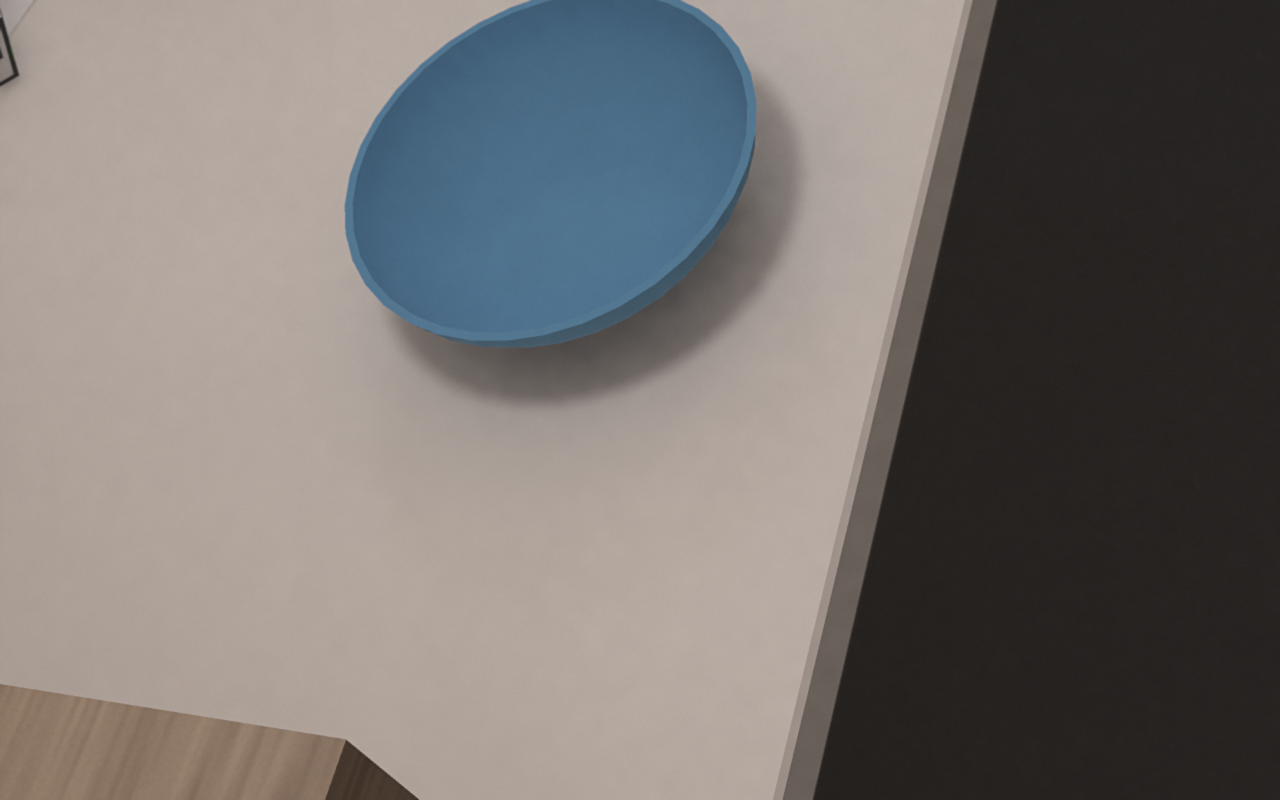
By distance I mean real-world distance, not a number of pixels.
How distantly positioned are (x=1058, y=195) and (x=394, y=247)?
795 millimetres

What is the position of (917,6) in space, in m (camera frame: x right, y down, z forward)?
(0.095, -0.134, 0.648)

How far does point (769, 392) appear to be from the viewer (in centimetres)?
58.5

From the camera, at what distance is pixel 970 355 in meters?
1.291

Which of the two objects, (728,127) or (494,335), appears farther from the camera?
(728,127)

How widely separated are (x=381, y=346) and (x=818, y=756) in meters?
0.212

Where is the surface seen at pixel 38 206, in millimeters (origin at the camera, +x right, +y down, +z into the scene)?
(-236, -76, 746)

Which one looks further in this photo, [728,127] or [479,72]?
[479,72]

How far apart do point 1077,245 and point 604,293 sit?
2.484 feet

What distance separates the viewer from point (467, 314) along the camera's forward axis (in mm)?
625

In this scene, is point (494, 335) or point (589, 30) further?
point (589, 30)

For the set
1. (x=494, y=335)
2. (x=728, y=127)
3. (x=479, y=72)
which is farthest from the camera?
(x=479, y=72)

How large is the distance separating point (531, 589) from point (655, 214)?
0.450 ft

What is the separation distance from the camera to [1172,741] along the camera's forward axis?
3.636ft

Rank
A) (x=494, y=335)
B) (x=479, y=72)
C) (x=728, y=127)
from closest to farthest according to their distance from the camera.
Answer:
1. (x=494, y=335)
2. (x=728, y=127)
3. (x=479, y=72)

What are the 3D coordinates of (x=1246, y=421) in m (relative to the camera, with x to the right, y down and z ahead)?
(0.382, 0.014, 1.198)

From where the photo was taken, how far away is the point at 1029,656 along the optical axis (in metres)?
1.165

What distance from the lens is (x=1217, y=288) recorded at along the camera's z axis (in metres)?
1.254

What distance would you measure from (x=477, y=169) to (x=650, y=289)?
0.386 ft

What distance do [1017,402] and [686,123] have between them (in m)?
0.667

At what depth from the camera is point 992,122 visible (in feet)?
4.554

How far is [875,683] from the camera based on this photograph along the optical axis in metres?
1.189

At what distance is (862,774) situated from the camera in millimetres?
1161
